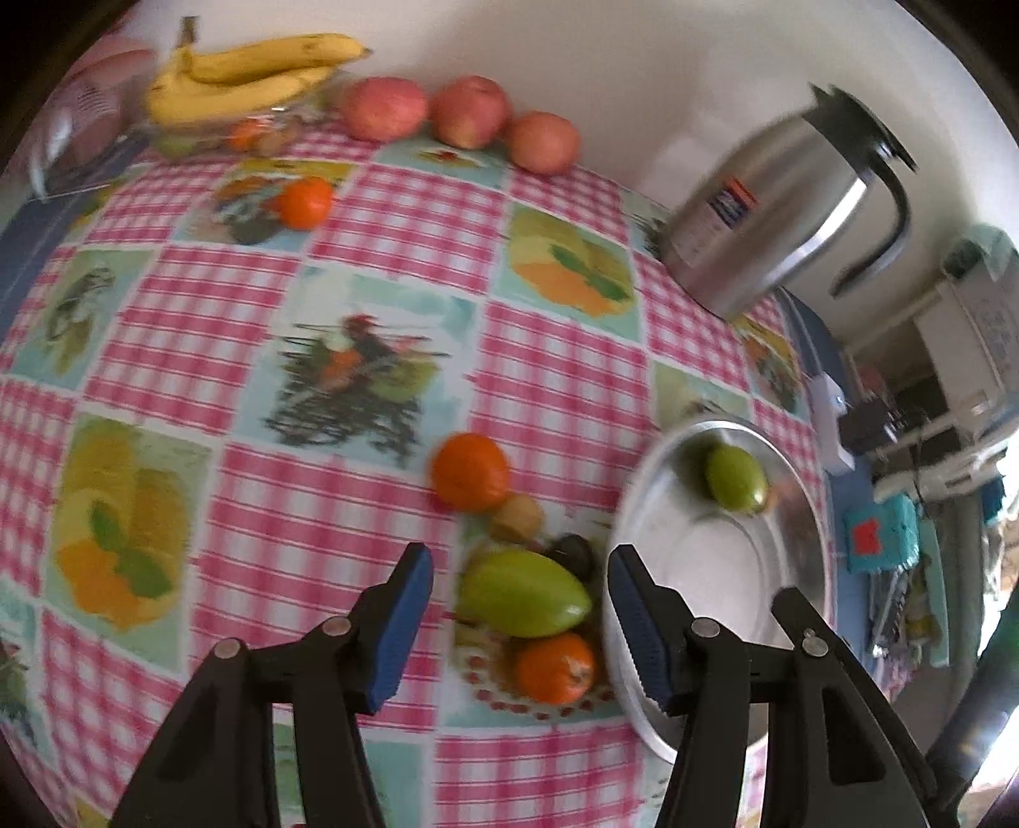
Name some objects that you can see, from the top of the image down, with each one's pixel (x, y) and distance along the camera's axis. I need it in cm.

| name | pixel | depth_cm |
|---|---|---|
| red apple | [544, 143] | 27.0 |
| orange fruit | [305, 203] | 17.9 |
| white power adapter | [828, 403] | 33.8 |
| orange fruit | [470, 472] | 16.3 |
| green lime | [736, 479] | 22.5 |
| small brown fruit | [520, 518] | 17.4 |
| dark purple fruit | [573, 552] | 17.9 |
| silver metal bowl | [728, 568] | 23.6 |
| green mango | [516, 592] | 15.1 |
| orange fruit | [560, 669] | 14.6 |

